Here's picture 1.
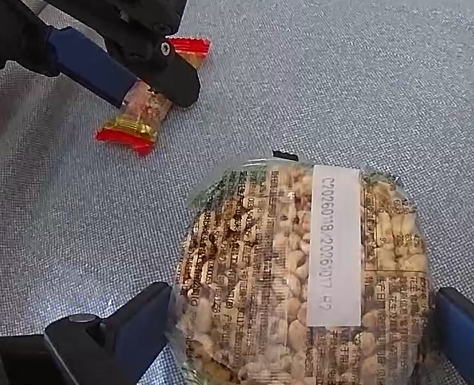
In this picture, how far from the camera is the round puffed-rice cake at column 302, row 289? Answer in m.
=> Around 0.111 m.
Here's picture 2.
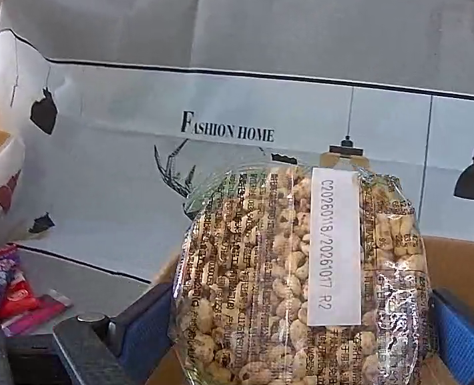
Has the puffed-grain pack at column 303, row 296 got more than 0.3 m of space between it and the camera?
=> No
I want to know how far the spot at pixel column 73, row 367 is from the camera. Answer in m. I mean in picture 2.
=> Approximately 0.080 m.
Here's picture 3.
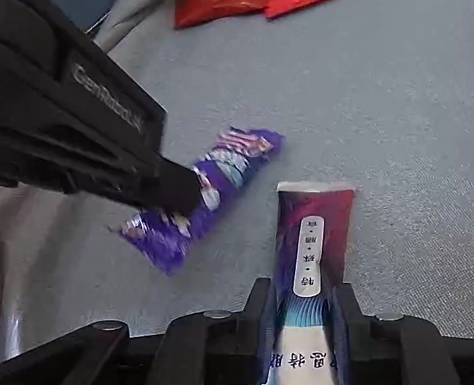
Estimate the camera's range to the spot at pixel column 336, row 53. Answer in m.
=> Around 0.332 m.
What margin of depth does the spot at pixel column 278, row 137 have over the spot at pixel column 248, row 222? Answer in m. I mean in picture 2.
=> The gap is 0.485 m.
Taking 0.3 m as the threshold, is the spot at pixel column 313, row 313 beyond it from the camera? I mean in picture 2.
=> No
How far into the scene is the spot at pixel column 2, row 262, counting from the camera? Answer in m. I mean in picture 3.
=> It's about 0.241 m away.
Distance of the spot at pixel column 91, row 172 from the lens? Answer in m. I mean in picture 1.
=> Looks like 0.220 m.
